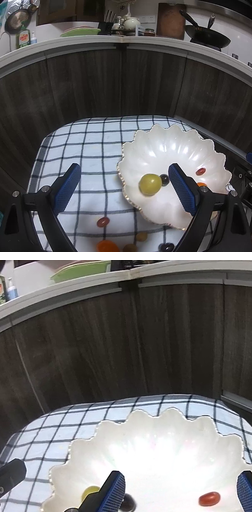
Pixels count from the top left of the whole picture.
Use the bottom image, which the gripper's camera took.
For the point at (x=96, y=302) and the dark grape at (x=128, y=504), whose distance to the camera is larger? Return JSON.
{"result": "point at (x=96, y=302)"}

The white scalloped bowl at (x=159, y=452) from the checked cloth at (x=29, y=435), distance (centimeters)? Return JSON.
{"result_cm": 34.4}

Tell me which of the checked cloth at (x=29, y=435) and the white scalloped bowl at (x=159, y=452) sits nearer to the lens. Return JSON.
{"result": "white scalloped bowl"}

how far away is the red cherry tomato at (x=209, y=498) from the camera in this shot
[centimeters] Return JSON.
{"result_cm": 21.0}

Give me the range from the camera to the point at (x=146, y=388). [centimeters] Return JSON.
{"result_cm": 89.5}

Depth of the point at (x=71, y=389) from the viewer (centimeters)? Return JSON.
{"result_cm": 69.8}

